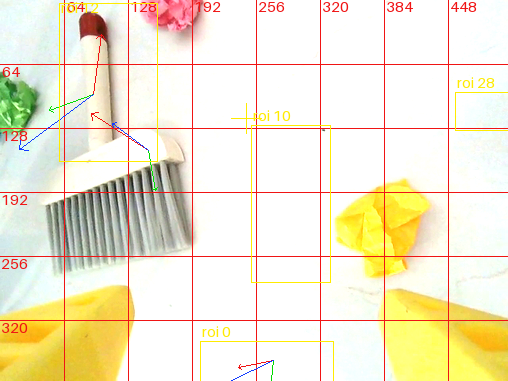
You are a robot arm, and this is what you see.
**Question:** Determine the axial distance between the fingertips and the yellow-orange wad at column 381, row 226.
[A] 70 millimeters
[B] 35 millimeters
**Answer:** A

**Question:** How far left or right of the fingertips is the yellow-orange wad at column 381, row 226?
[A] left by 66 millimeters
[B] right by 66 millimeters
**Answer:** B

